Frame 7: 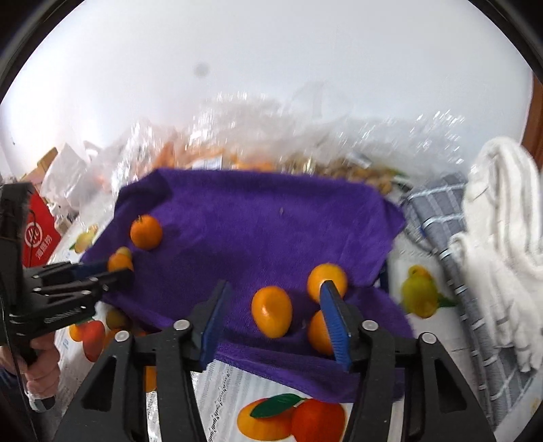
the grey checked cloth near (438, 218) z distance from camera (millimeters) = 190
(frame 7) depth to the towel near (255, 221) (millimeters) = 247
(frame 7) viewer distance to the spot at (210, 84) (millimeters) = 289
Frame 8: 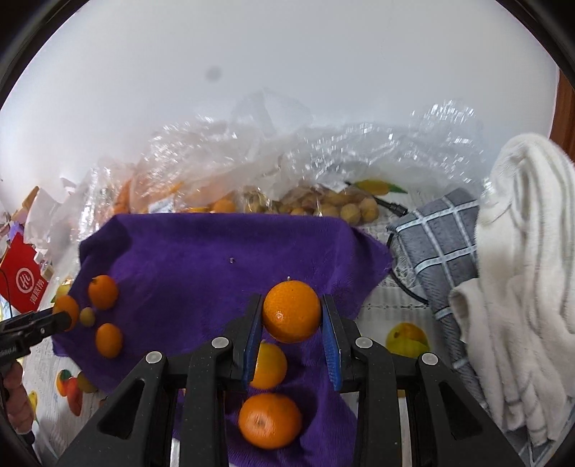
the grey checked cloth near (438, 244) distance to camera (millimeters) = 163
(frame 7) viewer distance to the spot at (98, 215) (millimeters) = 290
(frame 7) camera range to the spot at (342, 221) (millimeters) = 236
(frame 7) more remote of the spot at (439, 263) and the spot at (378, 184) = spot at (378, 184)
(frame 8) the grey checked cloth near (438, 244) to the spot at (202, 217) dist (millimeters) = 236
